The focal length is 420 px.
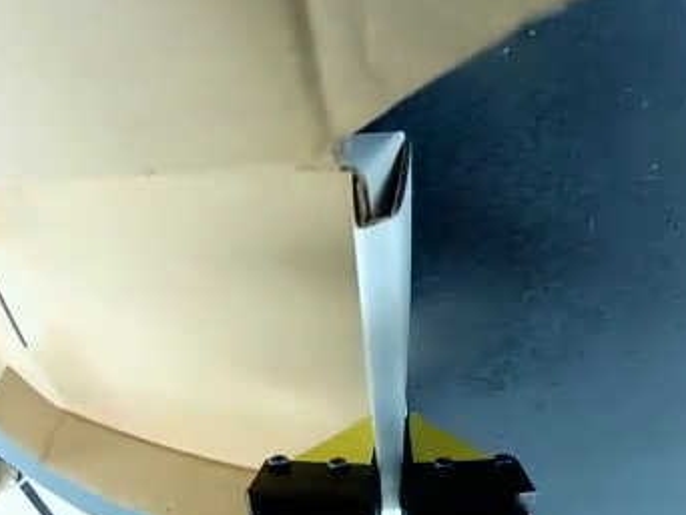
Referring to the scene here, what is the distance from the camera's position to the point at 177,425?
15.3 centimetres

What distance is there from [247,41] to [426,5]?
0.041 metres

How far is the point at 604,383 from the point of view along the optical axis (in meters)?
0.109

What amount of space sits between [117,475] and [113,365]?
0.058 metres

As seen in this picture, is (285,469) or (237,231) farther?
(237,231)

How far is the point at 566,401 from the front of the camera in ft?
0.377

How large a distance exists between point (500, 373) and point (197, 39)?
0.408ft

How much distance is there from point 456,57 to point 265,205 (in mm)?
58

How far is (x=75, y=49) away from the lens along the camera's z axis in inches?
3.70

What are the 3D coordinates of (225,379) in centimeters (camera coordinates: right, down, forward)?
(-4.0, 4.0, 13.2)

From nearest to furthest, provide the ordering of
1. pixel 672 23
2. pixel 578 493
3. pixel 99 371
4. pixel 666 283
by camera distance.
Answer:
pixel 672 23
pixel 666 283
pixel 578 493
pixel 99 371

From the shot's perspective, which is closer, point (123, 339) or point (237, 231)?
point (237, 231)

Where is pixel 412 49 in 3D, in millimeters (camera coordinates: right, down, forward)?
(15, -48, 88)

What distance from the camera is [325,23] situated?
83 millimetres

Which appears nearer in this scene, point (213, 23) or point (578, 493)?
point (213, 23)

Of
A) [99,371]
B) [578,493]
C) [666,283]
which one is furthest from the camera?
[99,371]

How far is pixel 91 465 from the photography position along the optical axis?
0.523ft

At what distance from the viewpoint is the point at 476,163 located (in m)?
0.097

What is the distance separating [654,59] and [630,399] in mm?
105

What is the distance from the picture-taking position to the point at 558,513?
0.136 metres

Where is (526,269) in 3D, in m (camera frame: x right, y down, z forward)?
(0.048, 0.003, 0.104)

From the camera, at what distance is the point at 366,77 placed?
88mm

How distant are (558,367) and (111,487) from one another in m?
0.190
